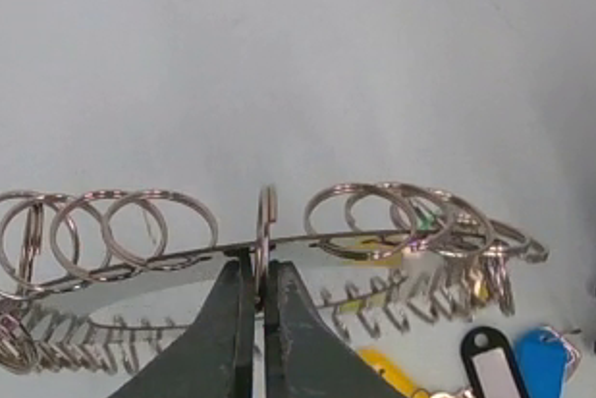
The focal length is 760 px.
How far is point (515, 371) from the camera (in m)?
0.326
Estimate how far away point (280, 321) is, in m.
0.112
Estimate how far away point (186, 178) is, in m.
0.377
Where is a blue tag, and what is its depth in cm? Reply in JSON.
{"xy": [542, 358], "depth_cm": 32.7}
